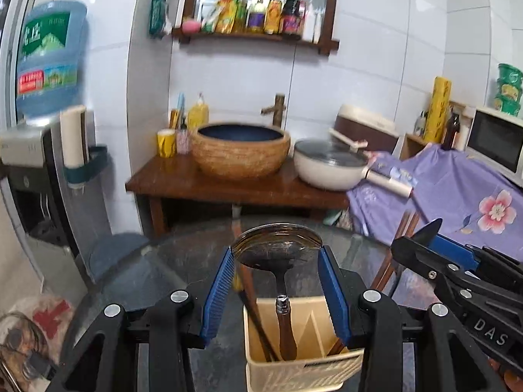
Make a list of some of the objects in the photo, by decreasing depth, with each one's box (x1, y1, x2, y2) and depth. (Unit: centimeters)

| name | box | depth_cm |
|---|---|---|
| yellow cup | [157, 129, 176, 158] | 92.8 |
| white pan with lid | [294, 139, 412, 198] | 75.3 |
| round wooden sink basin | [191, 123, 291, 180] | 72.2 |

